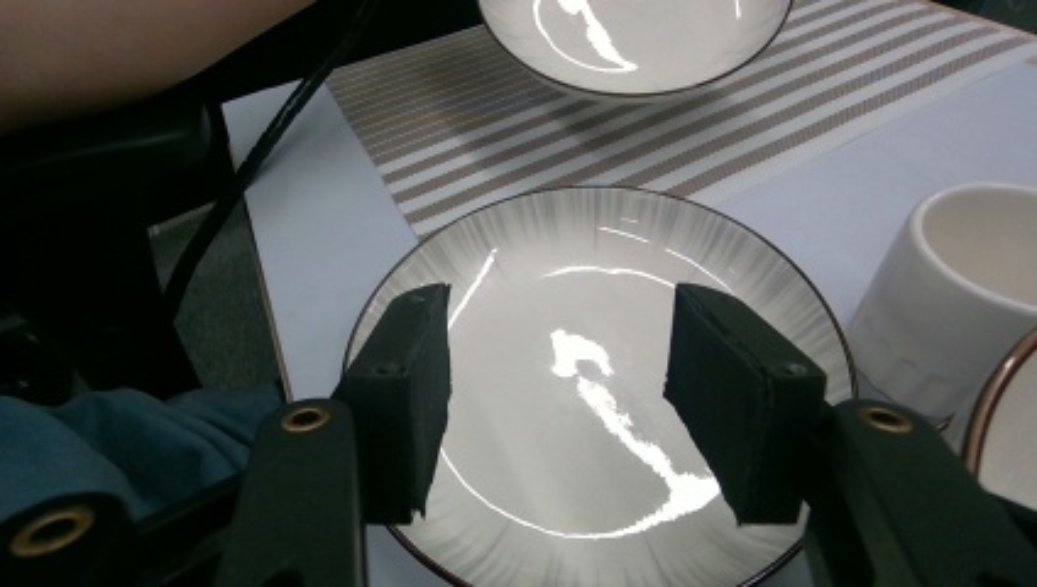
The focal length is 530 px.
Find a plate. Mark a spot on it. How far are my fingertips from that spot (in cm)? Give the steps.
Where the fingertips would meet: at (558, 324), depth ≈ 11.2 cm
Plate: at (610, 47), depth ≈ 36.4 cm
Ahead = object depth - fingertip depth = 36.4 - 11.2 = 25.2 cm
Right of the fingertips ≈ 5.5 cm
Down from the fingertips ≈ -17.5 cm
Straight-line distance = √(ahead² + right² + down²) = √(25.2² + 5.5² + (-17.5)²) = 31.2 cm
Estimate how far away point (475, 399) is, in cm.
22.1
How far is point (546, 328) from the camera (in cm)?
24.0
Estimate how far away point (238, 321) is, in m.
1.157
